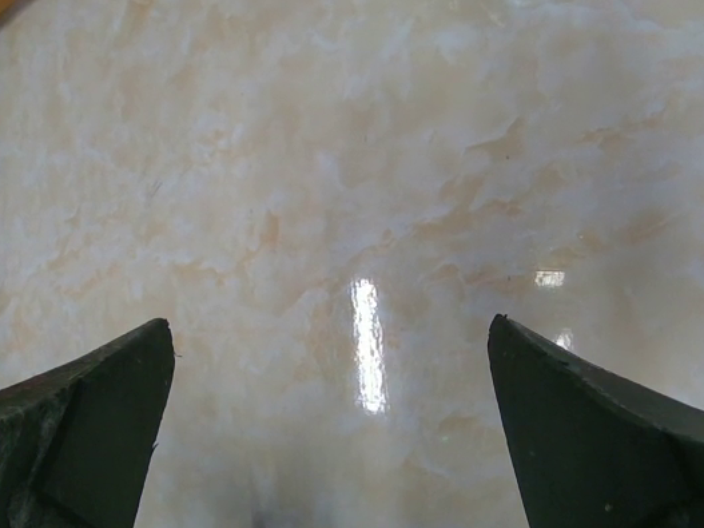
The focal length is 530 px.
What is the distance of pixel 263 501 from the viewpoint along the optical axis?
312 millimetres

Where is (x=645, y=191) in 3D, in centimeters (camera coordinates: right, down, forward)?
(11.3, -2.8, 20.1)

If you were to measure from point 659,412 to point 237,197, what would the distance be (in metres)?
0.272

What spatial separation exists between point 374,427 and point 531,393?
16.4cm

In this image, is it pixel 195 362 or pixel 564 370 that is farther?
pixel 195 362

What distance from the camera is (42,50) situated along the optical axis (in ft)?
1.470

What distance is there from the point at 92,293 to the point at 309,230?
220mm

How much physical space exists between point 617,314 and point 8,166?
52.2cm

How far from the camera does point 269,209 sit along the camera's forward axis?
0.306 metres

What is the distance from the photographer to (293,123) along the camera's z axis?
0.295 m

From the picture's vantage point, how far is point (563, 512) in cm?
10.0

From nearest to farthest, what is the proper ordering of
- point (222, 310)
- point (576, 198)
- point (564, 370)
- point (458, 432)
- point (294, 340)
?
point (564, 370) → point (576, 198) → point (458, 432) → point (294, 340) → point (222, 310)

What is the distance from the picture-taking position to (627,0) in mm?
203

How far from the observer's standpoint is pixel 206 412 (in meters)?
0.338

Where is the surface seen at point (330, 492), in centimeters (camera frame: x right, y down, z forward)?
(-1.2, 12.4, 28.5)

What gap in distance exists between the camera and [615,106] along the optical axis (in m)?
0.206

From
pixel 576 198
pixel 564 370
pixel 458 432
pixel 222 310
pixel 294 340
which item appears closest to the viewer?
pixel 564 370

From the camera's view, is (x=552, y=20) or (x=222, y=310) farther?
(x=222, y=310)

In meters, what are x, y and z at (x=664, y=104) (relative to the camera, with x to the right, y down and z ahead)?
(0.118, -0.060, 0.197)

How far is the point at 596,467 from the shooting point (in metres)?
0.089

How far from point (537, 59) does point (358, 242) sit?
0.119 meters

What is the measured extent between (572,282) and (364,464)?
0.140 meters
